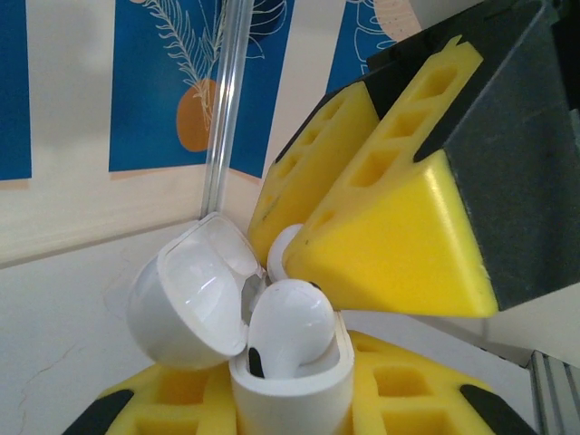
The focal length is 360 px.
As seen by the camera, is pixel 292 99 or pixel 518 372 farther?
pixel 292 99

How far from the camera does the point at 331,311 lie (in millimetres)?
64

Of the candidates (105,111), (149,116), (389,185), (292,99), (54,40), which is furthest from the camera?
(292,99)

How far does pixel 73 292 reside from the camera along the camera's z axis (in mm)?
501

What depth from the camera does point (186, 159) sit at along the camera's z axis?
0.80 metres

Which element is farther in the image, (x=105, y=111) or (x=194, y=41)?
(x=194, y=41)

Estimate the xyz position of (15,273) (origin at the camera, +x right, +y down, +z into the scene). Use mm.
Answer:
(-401, 82, 514)

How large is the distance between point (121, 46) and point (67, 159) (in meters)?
0.21

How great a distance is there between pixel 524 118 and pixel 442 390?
0.05 m

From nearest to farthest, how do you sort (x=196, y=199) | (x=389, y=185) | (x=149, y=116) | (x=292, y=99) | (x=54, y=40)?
(x=389, y=185) < (x=54, y=40) < (x=149, y=116) < (x=292, y=99) < (x=196, y=199)

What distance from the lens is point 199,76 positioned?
752 mm

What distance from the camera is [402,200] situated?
6.0 centimetres

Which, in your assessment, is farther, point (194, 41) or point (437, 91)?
point (194, 41)

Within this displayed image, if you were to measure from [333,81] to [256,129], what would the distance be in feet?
0.68

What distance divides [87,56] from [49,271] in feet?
1.10

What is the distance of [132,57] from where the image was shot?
0.61 metres

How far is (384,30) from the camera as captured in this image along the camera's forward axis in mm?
639

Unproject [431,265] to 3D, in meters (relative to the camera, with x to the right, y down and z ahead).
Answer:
(0.026, 0.009, 0.064)

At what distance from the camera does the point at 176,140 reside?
756 millimetres

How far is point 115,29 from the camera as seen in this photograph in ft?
1.87

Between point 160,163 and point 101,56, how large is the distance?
230mm

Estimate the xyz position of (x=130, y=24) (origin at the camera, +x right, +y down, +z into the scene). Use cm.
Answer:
(-26.6, -32.1, 58.9)

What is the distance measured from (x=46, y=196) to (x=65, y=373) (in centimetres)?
31.5
